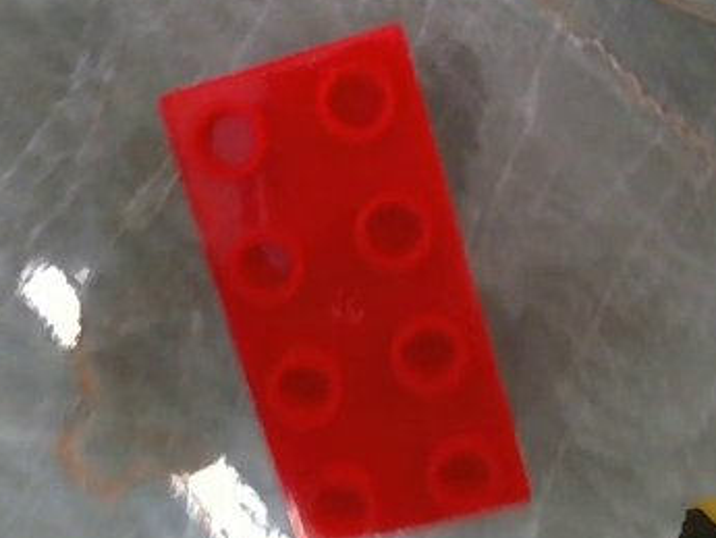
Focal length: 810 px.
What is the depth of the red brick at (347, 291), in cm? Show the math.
Actual span ≈ 6.2 cm
Endpoints: (278, 61), (419, 528)
Span in the image = sqrt((419 - 278)^2 + (528 - 61)^2) = 488 px
Depth = focal length * actual span / span in the image = 810 * 6.2 / 488 = 10.3 cm
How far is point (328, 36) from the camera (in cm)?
11.7
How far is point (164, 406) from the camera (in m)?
0.126
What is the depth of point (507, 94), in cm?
11.6
